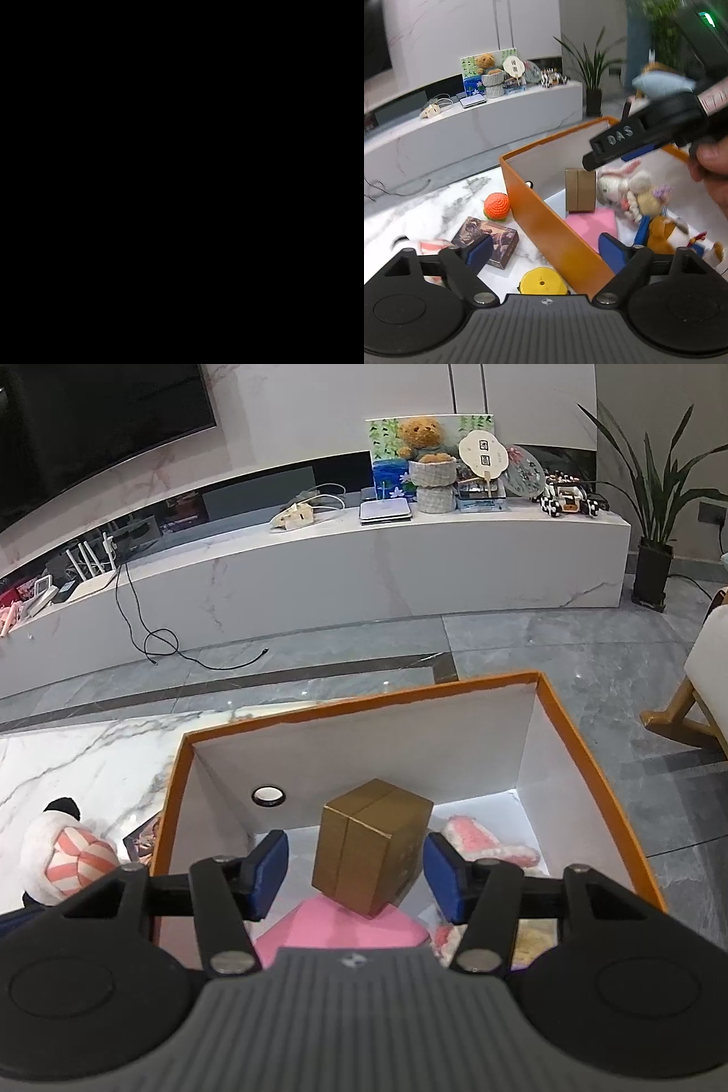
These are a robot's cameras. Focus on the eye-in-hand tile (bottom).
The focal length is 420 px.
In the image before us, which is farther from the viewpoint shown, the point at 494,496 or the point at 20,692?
the point at 20,692

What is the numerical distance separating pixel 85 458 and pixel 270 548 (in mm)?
750

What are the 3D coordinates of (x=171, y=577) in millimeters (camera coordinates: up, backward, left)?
(453, -1097, 569)

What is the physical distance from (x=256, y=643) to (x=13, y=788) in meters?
0.933

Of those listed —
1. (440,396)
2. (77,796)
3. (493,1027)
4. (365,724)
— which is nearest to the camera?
(493,1027)

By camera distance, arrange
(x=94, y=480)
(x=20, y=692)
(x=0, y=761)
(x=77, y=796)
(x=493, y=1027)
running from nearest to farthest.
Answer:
1. (x=493, y=1027)
2. (x=77, y=796)
3. (x=0, y=761)
4. (x=94, y=480)
5. (x=20, y=692)

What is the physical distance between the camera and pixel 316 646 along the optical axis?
1187mm

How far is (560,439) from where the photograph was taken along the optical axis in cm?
98.0

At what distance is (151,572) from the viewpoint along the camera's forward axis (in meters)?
1.113

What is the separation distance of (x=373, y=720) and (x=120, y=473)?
1.429m

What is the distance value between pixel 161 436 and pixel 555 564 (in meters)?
1.220

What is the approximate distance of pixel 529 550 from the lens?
1.041 metres

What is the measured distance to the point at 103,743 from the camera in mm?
417

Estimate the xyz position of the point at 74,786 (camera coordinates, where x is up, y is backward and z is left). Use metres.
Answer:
(-0.061, -0.377, 0.316)

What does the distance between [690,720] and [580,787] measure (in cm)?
73.3

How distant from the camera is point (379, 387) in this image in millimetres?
915

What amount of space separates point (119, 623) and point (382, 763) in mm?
1296

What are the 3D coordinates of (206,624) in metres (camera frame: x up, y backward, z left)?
(0.326, -1.220, 0.491)

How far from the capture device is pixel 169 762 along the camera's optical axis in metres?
0.377

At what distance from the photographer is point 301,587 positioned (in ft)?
3.763

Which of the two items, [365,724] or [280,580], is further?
[280,580]

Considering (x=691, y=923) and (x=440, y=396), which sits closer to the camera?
(x=691, y=923)

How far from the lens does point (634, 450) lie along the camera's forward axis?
88.8cm
